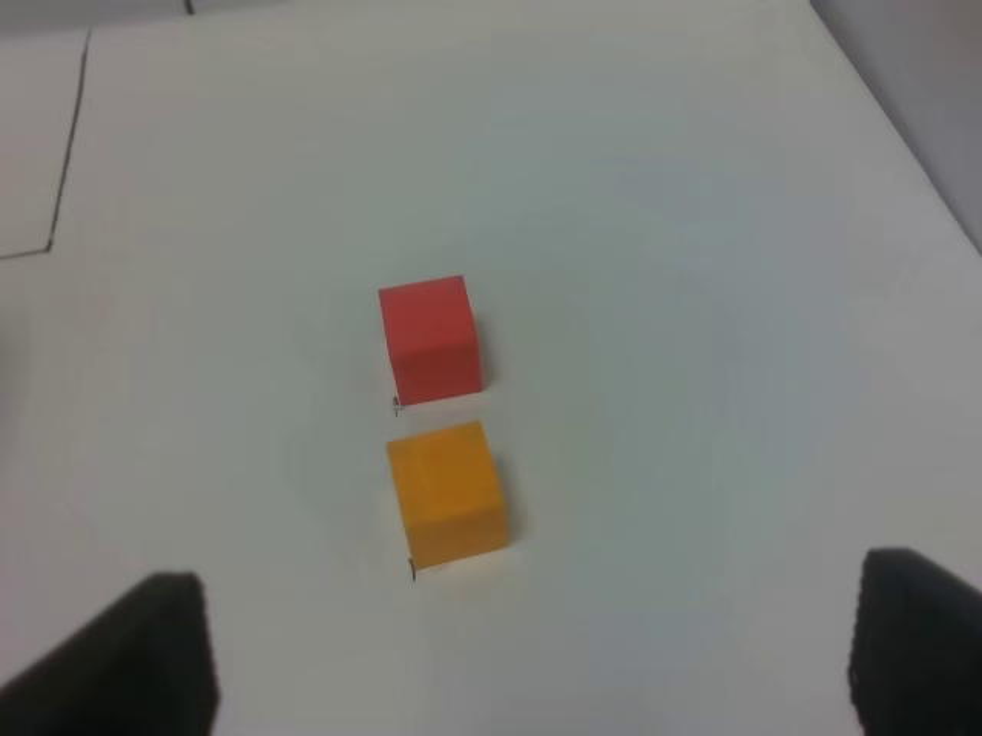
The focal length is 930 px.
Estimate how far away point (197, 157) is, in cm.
58.0
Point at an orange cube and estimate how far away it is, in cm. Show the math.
Location: (448, 489)
Opposite edges: (434, 431), (464, 557)
Size in the image = sqrt((464 - 434)^2 + (557 - 431)^2) = 130 px
Physical size ≈ 5.5 cm
Distance from the camera = focal length * physical size / size in the image = 930 * 5.5 / 130 = 39.3 cm
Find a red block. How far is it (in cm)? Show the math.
Location: (427, 318)
Opposite edges: (422, 283), (443, 398)
Size in the image = sqrt((443 - 422)^2 + (398 - 283)^2) = 117 px
Physical size ≈ 5.6 cm
Distance from the camera = focal length * physical size / size in the image = 930 * 5.6 / 117 = 44.5 cm
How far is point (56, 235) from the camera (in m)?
0.539
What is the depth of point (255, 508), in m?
0.419
